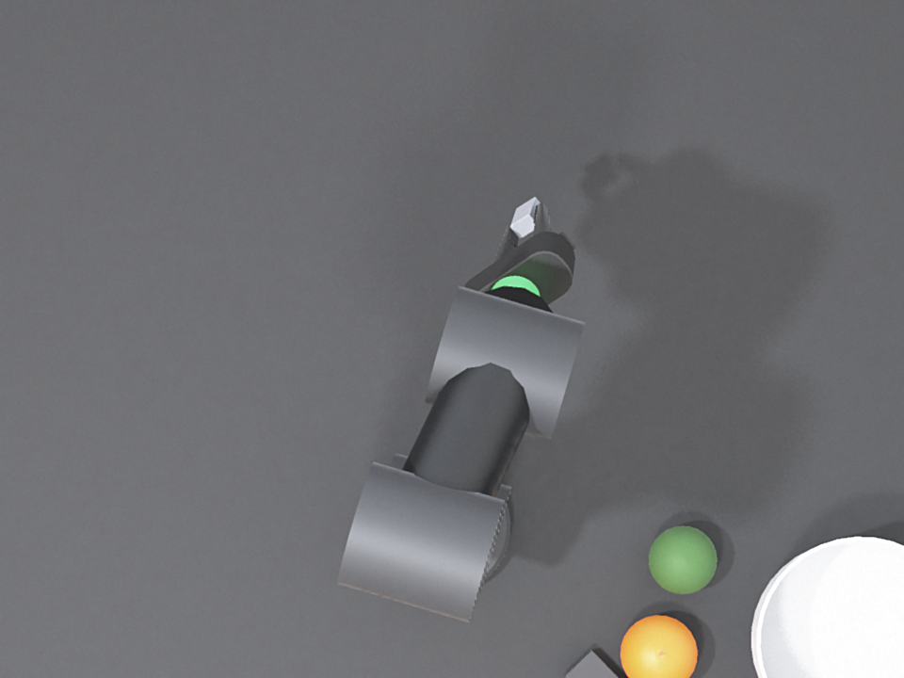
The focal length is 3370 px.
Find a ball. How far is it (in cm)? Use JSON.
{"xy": [683, 559], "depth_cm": 325.3}
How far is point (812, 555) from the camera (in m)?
3.314
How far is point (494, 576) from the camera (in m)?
3.322
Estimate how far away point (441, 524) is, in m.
2.728
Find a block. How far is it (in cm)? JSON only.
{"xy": [524, 218], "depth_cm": 314.2}
